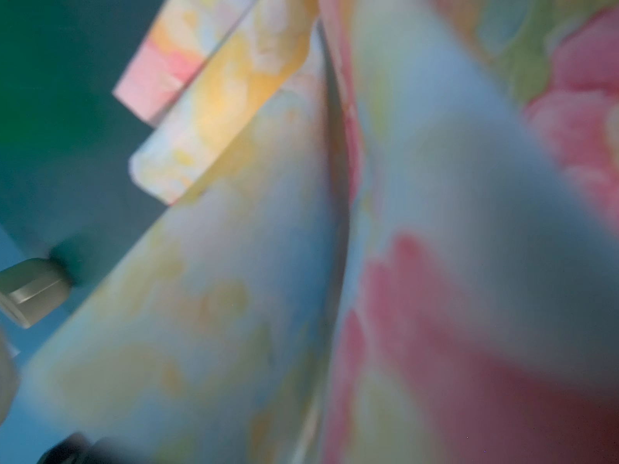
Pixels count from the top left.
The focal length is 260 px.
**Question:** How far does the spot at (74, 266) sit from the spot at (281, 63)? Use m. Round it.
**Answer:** about 0.36m

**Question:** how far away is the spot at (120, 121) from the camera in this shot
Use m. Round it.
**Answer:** about 0.15m

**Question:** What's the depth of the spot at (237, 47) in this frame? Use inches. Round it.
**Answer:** about 3in

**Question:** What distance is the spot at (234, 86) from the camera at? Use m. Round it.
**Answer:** about 0.09m

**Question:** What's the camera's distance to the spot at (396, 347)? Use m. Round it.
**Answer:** about 0.07m

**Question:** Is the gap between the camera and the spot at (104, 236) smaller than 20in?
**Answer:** yes

